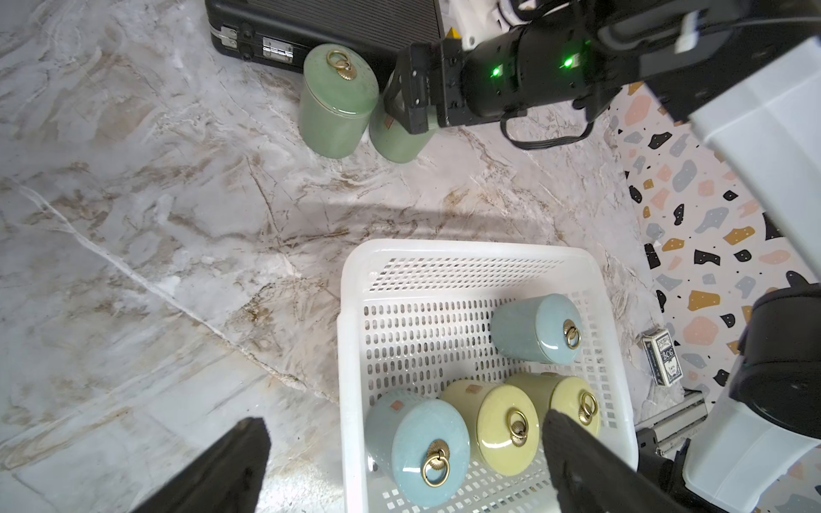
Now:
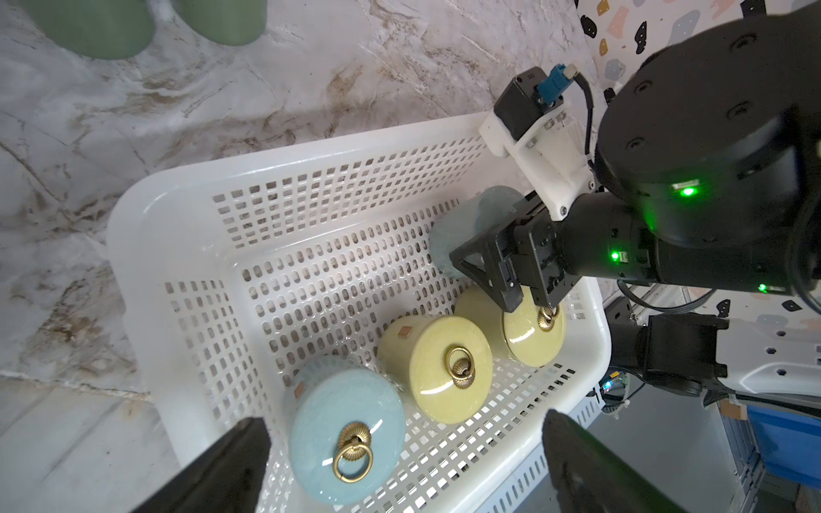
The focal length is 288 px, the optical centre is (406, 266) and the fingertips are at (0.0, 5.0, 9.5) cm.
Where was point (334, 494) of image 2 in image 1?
[420, 494]
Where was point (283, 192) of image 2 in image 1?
[422, 265]
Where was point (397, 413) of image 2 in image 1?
[467, 448]
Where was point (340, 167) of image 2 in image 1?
[461, 259]
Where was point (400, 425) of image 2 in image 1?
[468, 458]
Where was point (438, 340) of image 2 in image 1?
[503, 400]
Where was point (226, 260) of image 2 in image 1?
[363, 296]
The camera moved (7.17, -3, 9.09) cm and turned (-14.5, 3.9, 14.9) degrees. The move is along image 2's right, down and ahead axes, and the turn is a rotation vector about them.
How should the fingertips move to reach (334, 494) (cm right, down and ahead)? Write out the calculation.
Same point in image 1: (420, 494)
Lens distortion: small
With the camera's turn undone = (420, 494) rotated by (14.5, -3.9, -14.9) degrees = (441, 386)
Shift in y = 386 − 494 = -108 px
Pixels from centre = 386 − 266 = 120 px
Depth = (focal length × move down − pixels from centre × move ahead) ÷ shift = (288 × (-3) − 120 × 9.09) ÷ (-108) = (-864 − 1090.8) ÷ (-108) = -1954.8 ÷ (-108) = 18.1 cm
Right of the camera ≈ -4.5 cm
Down from the camera ≈ 13.4 cm
From the fingertips = (right, down, depth) − fingertips = (-4.5, 13.4, 18.1) − (0.0, 5.0, 9.5) = (-4.5, 8.4, 8.6) cm
If I closed now, would that point be between the fingertips? no
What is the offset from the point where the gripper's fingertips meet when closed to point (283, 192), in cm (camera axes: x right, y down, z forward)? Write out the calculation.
Same point in image 1: (422, 265)
Lens distortion: small
With the camera's turn undone = (422, 265) rotated by (14.5, -3.9, -14.9) degrees = (392, 190)
Shift in x = 392 − 283 = 109 px
Pixels from centre = 392 − 406 = -14 px
Depth = (focal length × move right − pixels from centre × move ahead) ÷ shift = (288 × 7.17 − (-14) × 9.09) ÷ 109 = (2064.96 − (-127.26)) ÷ 109 = 2192.22 ÷ 109 = 20.1 cm
Right of the camera ≈ -8.5 cm
Down from the camera ≈ -4.8 cm
From the fingertips = (right, down, depth) − fingertips = (-8.5, -4.8, 20.1) − (0.0, 5.0, 9.5) = (-8.5, -9.8, 10.6) cm
If I closed now, would that point be between the fingertips? no
